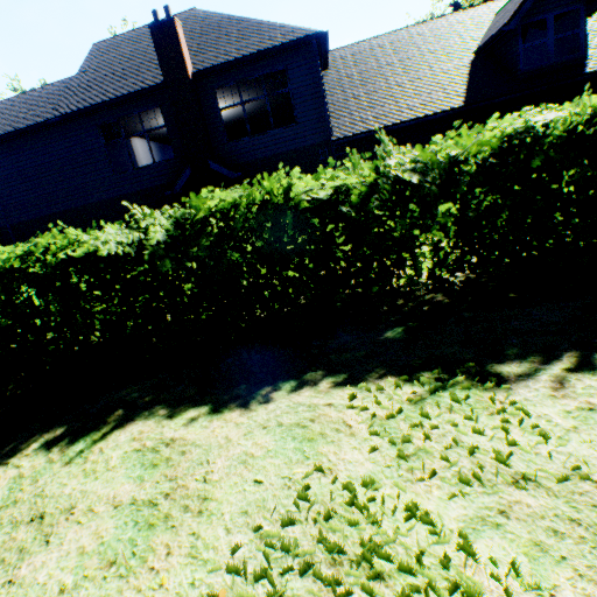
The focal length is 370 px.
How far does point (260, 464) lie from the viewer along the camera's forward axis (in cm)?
310

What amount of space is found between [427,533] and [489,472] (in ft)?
2.38

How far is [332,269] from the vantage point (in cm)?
547

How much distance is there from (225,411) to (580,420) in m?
3.15

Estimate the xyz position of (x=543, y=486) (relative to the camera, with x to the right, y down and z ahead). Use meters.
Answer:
(1.65, 1.27, 2.66)

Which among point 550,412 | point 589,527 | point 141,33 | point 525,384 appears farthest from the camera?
point 141,33

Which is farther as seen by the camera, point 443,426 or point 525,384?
point 525,384

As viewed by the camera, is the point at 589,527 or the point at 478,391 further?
the point at 478,391

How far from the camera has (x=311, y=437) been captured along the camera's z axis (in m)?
3.31

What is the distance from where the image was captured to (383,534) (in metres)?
2.42

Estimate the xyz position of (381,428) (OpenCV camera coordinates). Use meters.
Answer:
(0.72, 1.14, 3.36)

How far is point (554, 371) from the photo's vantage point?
3652 millimetres

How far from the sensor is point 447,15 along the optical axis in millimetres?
16831

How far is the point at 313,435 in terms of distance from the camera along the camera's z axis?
131 inches

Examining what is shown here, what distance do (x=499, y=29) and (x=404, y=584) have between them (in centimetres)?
1565

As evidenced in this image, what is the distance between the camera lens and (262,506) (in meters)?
2.69

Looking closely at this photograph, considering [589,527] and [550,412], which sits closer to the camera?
[589,527]

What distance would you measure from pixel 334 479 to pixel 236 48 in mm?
15434

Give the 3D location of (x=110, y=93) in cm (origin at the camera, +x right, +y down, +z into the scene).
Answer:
(-744, -805, 1410)

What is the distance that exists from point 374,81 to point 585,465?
1605 centimetres

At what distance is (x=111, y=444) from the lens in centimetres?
394

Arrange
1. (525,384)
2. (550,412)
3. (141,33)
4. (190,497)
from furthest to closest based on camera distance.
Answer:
(141,33) > (525,384) > (550,412) > (190,497)

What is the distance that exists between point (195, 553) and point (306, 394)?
6.15ft
